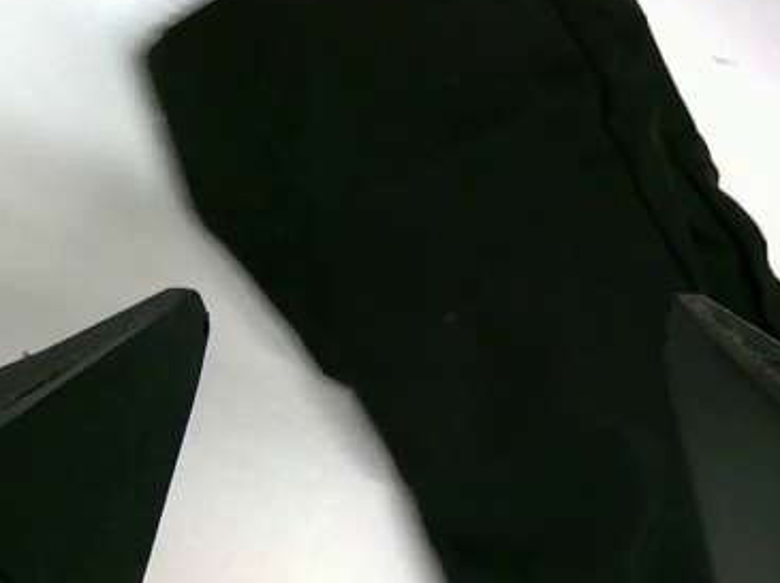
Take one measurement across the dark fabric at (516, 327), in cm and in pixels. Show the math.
True size ~ 19.3 cm
Edges: (365, 408), (739, 209)
Size in the image = sqrt((739 - 365)**2 + (408 - 209)**2) = 424 px
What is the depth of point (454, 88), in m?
0.341
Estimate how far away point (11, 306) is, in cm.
31.0
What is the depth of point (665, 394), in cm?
38.2
